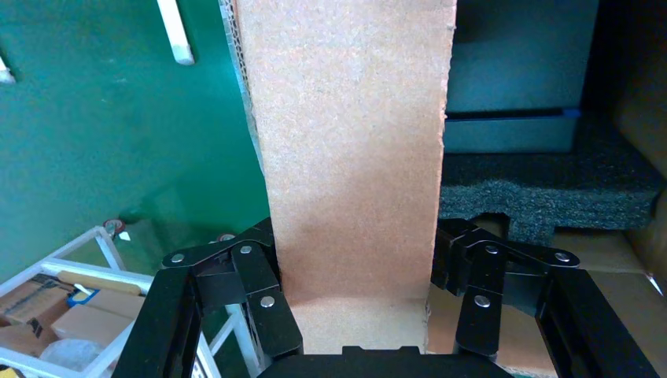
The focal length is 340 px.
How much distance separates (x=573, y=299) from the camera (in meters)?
0.097

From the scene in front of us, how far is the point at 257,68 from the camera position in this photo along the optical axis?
95mm

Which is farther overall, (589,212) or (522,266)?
(589,212)

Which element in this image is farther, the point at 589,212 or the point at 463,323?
the point at 589,212

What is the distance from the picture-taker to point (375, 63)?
3.67 inches

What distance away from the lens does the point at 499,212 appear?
36.3cm

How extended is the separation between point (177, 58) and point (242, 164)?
48.9cm

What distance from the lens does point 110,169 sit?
1848 millimetres

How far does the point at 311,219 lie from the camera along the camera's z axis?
114mm

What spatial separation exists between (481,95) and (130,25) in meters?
1.457

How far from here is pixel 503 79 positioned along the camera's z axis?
0.386 m

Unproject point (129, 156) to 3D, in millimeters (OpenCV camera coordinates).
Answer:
(-1052, -189, 1745)

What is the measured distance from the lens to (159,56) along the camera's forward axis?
136.8 cm

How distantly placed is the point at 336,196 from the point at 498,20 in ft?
1.174

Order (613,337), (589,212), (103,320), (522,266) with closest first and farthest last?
(613,337), (522,266), (589,212), (103,320)

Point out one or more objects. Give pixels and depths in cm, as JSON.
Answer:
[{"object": "small cardboard box", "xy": [351, 157], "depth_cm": 10.5}]

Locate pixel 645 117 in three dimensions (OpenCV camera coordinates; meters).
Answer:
(0.303, -0.074, 0.331)
